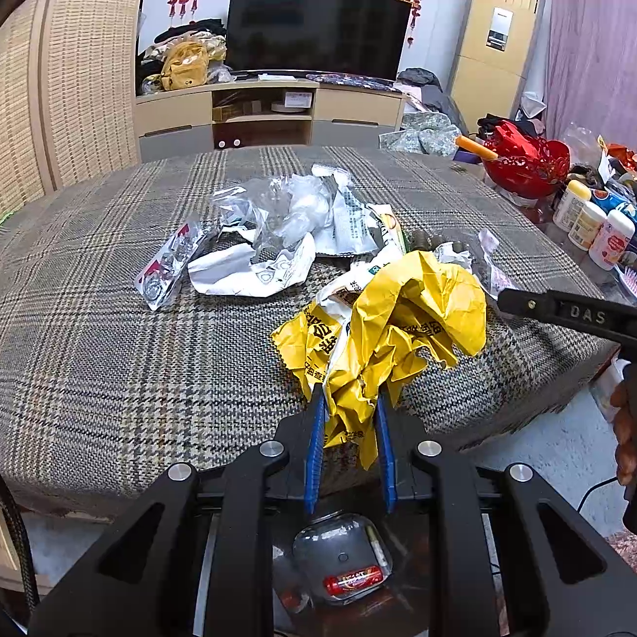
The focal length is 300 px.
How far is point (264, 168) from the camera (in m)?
0.410
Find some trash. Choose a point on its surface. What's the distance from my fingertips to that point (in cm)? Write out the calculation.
Where the fingertips would meet: at (351, 395), depth ~ 13.1 cm
Trash: at (227, 273), depth ~ 21.0 cm
Forward = object depth - fingertip depth = 21.0 - 13.1 = 7.9 cm
Right of the fingertips ~ -9.2 cm
Down from the fingertips ~ -6.7 cm
Distance = sqrt(forward**2 + right**2 + down**2) = sqrt(7.9**2 + (-9.2)**2 + (-6.7)**2) = 13.9 cm
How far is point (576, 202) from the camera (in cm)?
42.1
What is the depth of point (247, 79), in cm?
116.1
